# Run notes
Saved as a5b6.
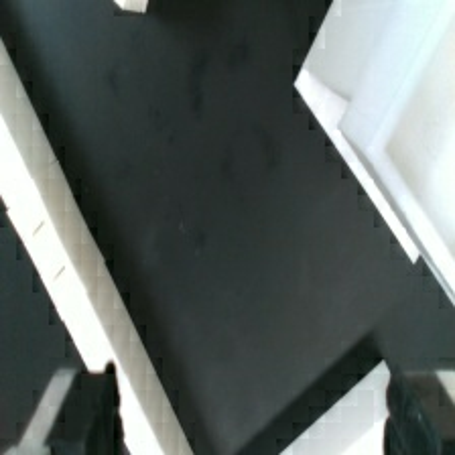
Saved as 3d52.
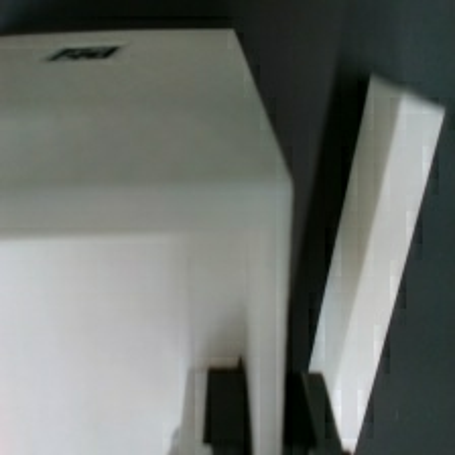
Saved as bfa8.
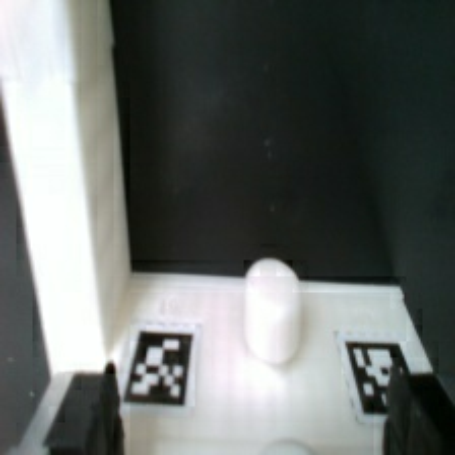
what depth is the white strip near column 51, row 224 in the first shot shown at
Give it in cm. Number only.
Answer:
20.0
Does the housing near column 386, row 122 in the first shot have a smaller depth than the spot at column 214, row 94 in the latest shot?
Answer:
Yes
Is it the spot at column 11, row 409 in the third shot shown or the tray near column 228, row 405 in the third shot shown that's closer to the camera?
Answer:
tray near column 228, row 405 in the third shot shown
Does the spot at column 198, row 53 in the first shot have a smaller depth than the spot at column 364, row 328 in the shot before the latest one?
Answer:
No
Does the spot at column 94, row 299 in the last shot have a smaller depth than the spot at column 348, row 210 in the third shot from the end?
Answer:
Yes
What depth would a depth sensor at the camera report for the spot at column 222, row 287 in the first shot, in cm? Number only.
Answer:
23.9
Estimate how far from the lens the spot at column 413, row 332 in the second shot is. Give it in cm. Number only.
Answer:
20.4
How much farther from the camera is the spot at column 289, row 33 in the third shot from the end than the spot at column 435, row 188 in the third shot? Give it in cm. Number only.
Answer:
8.5
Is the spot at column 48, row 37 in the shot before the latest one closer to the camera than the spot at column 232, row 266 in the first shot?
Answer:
Yes
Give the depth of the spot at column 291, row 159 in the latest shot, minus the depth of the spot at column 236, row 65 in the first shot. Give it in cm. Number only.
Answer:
-9.0
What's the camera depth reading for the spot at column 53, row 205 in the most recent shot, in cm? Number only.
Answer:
9.5
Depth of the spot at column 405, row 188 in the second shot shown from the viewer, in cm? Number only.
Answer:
14.8
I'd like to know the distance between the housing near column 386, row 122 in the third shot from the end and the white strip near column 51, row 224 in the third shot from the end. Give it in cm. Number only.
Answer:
19.0
